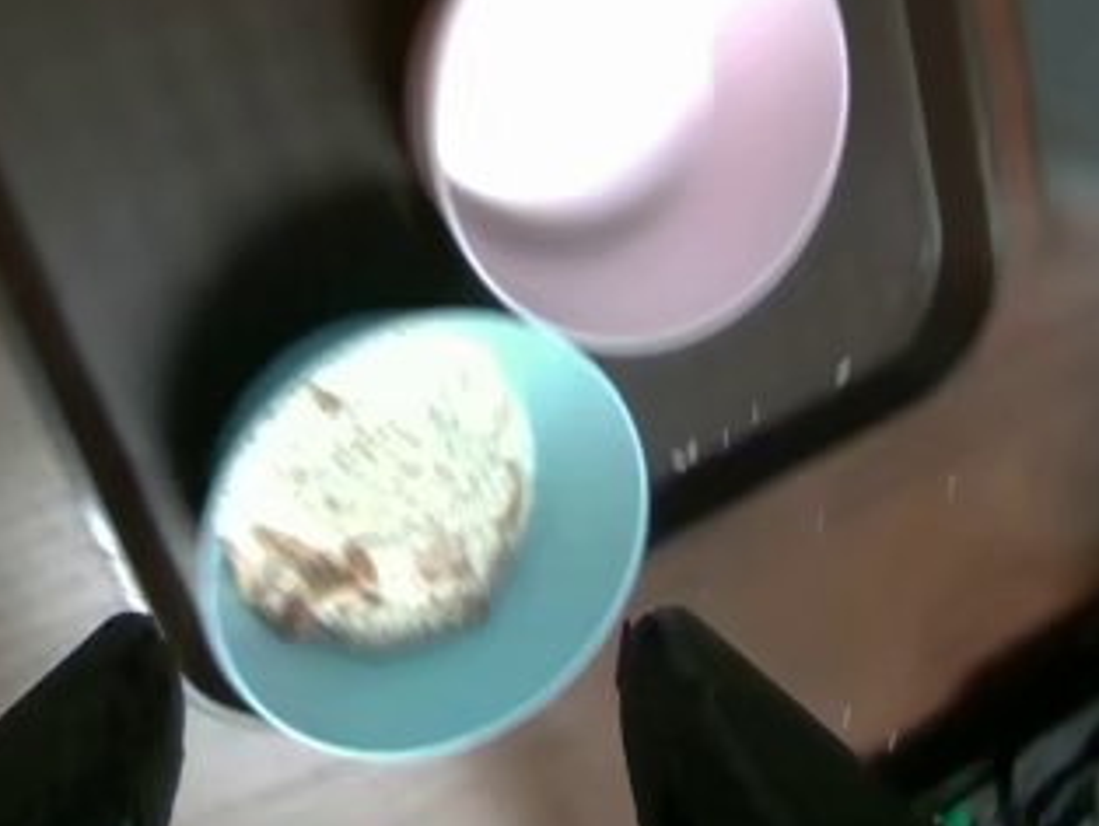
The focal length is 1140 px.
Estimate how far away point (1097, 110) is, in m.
0.367
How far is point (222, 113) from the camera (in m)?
0.291
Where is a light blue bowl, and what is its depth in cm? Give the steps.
Pixel: (404, 705)
Opposite edges: (421, 313), (421, 757)
Apparent span = 757 - 313 = 444 px
Real span ~ 12.2 cm
Distance from the camera = focal length * real span / apparent span = 1140 * 12.2 / 444 = 31.3 cm
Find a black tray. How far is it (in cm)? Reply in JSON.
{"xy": [155, 61], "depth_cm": 28.3}
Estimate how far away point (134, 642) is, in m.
0.085
